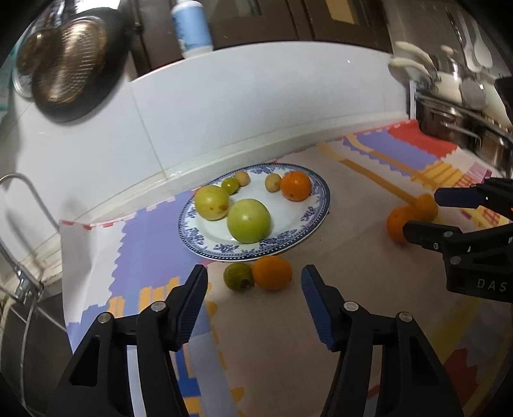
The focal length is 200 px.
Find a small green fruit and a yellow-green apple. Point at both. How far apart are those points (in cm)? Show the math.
Small green fruit: at (237, 276), depth ≈ 17.0 cm
Yellow-green apple: at (211, 202), depth ≈ 25.0 cm
Difference across the image ≈ 8.3 cm
Depth difference = 25.0 − 17.0 = 8.0 cm
Straight-line distance = √(difference across the image² + depth difference²) = √(8.3² + 8.0²) = 11.5 cm
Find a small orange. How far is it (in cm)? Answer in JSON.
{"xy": [272, 273], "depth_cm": 16.2}
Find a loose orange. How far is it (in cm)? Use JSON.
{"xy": [394, 225], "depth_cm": 16.3}
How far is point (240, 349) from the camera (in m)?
0.135
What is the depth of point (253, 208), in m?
0.209
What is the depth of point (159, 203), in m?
0.348
